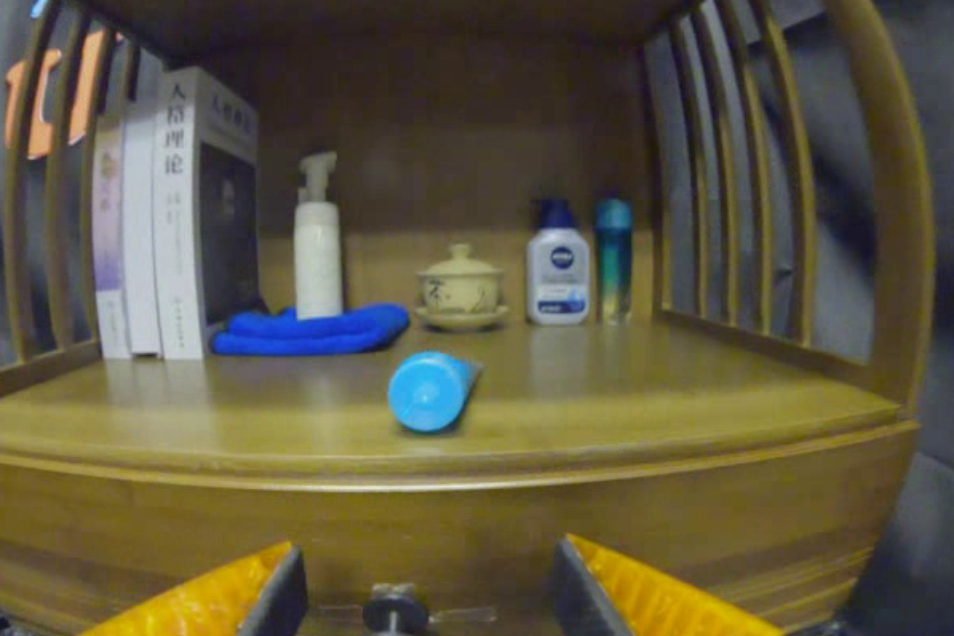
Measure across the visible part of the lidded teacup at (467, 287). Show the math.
Physical span ≈ 7.4 cm
Endpoints: (419, 287), (502, 287)
Span in pixels = 502 − 419 = 83 px
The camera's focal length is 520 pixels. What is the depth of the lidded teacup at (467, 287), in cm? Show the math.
Distance from the camera = focal length × physical span / span in pixels = 520 × 7.4 / 83 = 46.4 cm
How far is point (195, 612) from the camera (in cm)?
10.0
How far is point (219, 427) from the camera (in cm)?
21.7
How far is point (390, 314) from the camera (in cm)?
46.0
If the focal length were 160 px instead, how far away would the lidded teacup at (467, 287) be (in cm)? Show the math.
Distance from the camera = focal length × physical span / span in pixels = 160 × 7.4 / 83 = 14.3 cm
